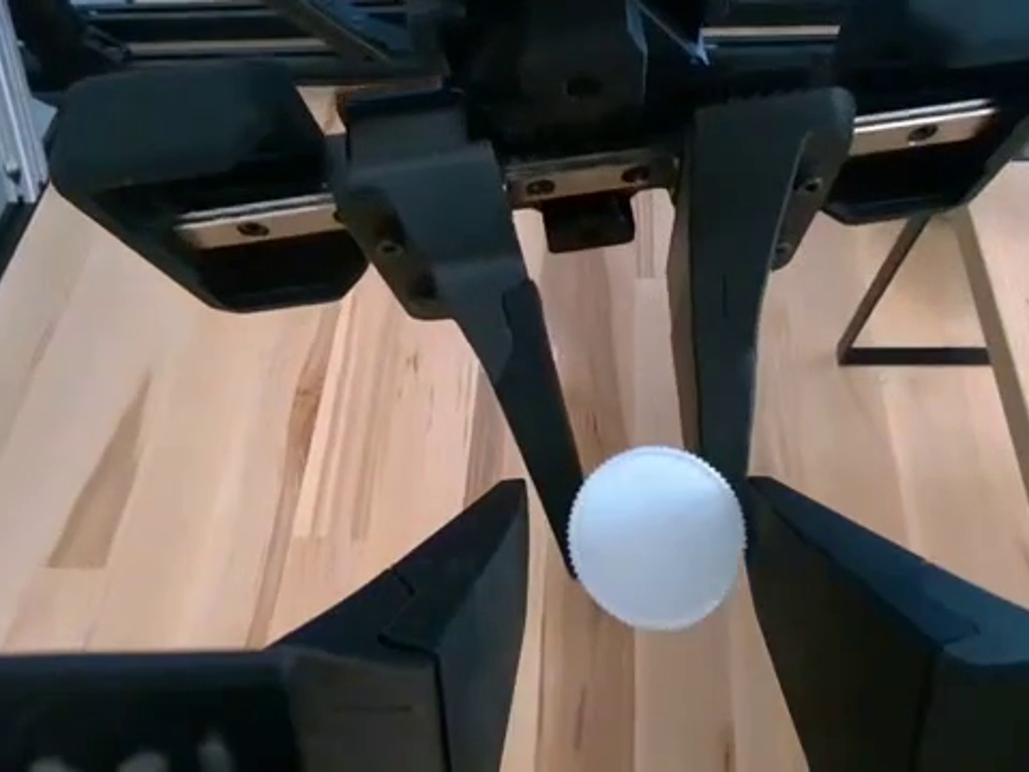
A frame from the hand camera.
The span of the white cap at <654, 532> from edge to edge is 27 millimeters.
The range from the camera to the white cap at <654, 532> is 100 millimeters.
